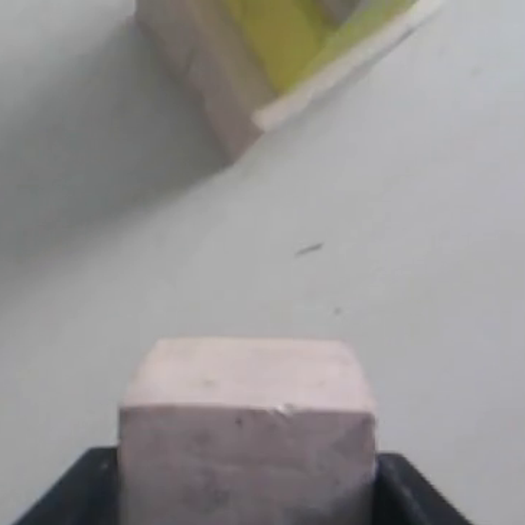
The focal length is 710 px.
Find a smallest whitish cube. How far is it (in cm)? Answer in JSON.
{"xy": [248, 433], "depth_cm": 10.4}
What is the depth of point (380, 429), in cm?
34.9
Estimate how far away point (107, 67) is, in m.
0.320
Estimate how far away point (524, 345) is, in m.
0.358
